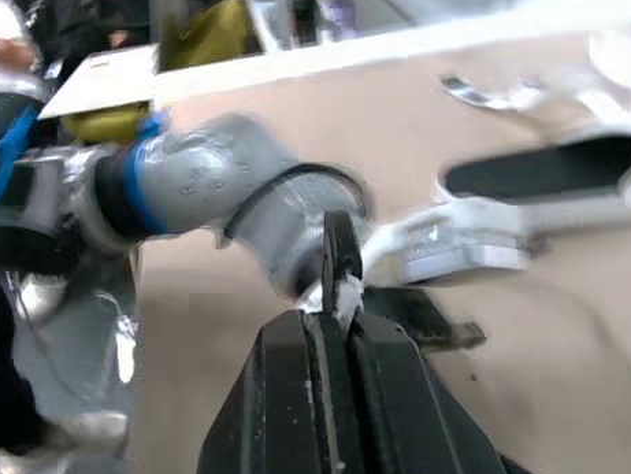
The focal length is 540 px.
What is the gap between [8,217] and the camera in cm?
28.5

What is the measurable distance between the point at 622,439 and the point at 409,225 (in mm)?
145

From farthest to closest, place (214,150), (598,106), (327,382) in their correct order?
1. (598,106)
2. (214,150)
3. (327,382)

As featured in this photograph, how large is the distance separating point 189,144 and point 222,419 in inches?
9.06

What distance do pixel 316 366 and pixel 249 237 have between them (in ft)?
0.67

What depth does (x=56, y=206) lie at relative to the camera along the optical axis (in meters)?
0.30

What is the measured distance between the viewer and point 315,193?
0.845 feet

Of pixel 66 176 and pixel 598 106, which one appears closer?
pixel 66 176

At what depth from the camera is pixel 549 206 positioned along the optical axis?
0.34m

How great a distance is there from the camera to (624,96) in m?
0.43

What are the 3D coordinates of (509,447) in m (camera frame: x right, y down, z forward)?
(0.086, 0.094, 0.238)

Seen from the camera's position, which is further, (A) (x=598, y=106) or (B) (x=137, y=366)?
(A) (x=598, y=106)

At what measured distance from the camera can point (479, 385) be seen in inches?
10.42

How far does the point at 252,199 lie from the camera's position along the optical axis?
0.27 m

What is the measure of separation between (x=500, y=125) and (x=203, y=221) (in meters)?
0.31

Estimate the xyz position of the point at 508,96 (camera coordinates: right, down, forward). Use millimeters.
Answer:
(179, -130, 521)

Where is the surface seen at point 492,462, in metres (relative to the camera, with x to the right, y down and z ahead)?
(0.020, 0.026, 0.061)

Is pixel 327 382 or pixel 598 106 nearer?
pixel 327 382

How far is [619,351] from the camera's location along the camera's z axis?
27.8 centimetres

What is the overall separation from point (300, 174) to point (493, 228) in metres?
0.10

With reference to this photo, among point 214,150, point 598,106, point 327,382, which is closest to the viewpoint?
point 327,382

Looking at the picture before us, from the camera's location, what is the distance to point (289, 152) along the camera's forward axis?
283 mm

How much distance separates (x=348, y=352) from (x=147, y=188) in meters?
0.23
